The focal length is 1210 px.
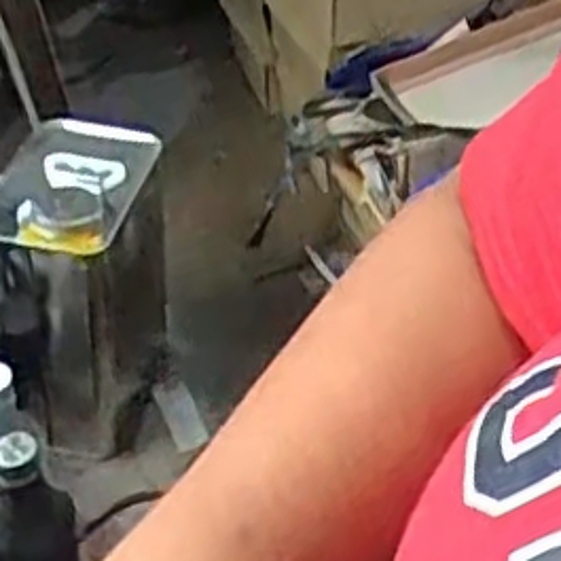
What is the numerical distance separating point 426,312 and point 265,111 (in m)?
1.150

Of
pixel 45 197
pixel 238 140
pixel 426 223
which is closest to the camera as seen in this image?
pixel 426 223

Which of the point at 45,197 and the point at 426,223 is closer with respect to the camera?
the point at 426,223

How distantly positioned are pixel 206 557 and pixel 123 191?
2.295ft

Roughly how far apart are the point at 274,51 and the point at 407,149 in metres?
0.473

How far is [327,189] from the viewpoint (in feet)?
4.029

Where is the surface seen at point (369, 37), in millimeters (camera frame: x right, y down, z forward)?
(87, -239, 1178)

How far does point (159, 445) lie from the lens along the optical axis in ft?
3.536

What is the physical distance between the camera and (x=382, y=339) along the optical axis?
1.111 feet

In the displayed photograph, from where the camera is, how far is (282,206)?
3.940 feet

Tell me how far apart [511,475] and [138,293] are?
911 mm

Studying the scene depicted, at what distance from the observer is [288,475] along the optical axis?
309mm

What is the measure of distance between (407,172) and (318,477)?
71.2cm

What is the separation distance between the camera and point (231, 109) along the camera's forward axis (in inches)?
57.31

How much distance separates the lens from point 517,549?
21.2cm

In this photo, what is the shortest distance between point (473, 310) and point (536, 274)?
2.9cm

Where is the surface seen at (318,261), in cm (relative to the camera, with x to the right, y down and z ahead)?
(3.9, -1.9, 122.6)

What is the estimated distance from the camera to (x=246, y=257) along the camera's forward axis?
1.205 m

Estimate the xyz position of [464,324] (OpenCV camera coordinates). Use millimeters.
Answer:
(51, 12, 335)

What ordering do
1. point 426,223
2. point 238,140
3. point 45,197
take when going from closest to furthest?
1. point 426,223
2. point 45,197
3. point 238,140

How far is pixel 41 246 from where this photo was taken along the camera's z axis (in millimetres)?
922
